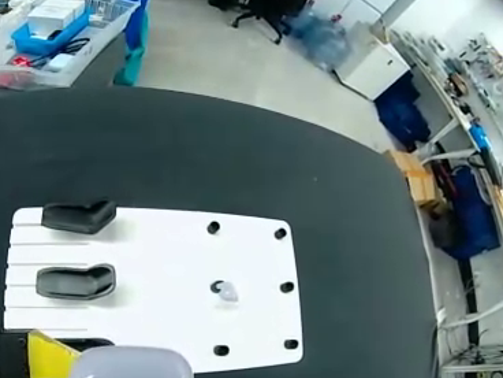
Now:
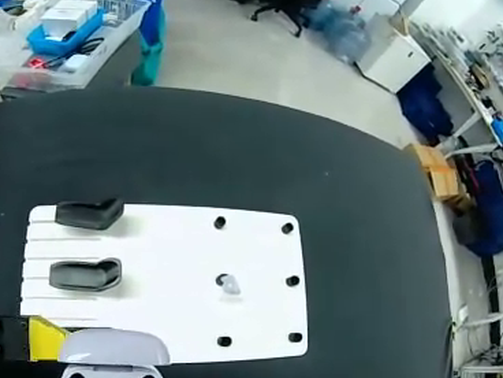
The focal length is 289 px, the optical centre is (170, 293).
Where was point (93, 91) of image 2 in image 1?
[78, 90]
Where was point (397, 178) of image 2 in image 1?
[381, 183]
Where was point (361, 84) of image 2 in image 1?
[339, 90]
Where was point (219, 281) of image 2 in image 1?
[214, 288]
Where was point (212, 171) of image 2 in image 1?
[204, 175]
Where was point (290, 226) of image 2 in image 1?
[283, 232]
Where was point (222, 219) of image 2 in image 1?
[215, 224]
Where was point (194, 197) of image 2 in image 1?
[186, 201]
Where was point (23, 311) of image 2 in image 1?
[9, 322]
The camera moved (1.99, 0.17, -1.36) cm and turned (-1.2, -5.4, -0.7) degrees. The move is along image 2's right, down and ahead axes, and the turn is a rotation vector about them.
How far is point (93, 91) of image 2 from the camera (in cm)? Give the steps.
Match in image 1: (78, 90)
Lens distortion: too large to triangulate
Depth by eye ≈ 31.6 cm
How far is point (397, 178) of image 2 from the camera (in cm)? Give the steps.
Match in image 1: (381, 183)
Lens distortion: too large to triangulate
Depth by eye ≈ 36.4 cm
